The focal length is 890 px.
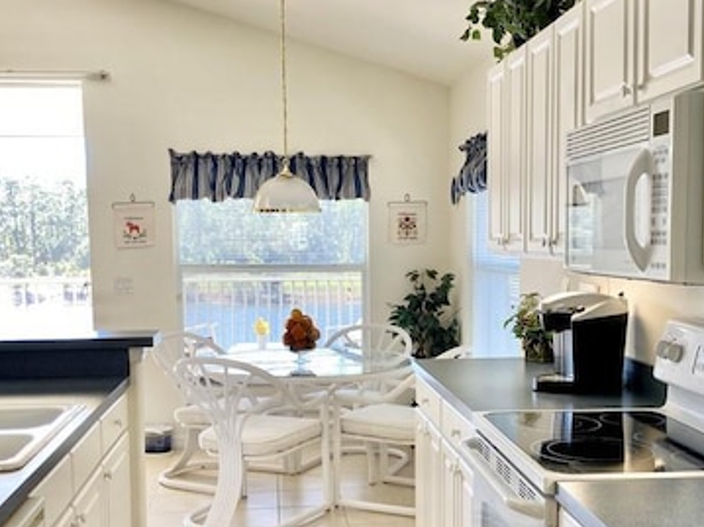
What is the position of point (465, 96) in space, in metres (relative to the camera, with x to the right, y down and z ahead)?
(0.70, -1.02, 5.61)

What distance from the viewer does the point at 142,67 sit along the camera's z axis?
19.2ft

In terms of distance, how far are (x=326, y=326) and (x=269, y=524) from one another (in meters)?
2.03

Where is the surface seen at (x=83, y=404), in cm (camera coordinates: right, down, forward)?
(-83, 44, 275)

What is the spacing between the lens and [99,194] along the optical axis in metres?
5.86

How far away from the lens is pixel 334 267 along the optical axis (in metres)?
6.06

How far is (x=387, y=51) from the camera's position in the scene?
5591 mm

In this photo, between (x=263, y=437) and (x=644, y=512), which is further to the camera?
(x=263, y=437)

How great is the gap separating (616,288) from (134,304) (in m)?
3.60

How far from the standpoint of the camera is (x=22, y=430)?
8.41ft

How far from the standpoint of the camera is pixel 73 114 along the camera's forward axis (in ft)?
19.8

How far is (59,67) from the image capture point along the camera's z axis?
5777mm

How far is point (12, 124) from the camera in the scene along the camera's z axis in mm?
5999

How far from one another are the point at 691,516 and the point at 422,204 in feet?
15.1

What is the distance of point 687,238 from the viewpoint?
6.25 ft

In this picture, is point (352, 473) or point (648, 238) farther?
point (352, 473)

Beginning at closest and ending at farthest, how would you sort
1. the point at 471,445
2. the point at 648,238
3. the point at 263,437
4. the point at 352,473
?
the point at 648,238 < the point at 471,445 < the point at 263,437 < the point at 352,473

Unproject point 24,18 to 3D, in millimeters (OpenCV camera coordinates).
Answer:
(-2033, -1511, 5748)

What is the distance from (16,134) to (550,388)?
4.42 metres

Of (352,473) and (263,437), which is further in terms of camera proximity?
(352,473)

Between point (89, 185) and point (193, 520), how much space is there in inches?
98.7

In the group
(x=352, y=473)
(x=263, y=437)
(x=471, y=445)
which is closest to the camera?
(x=471, y=445)

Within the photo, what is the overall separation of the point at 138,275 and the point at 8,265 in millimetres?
876
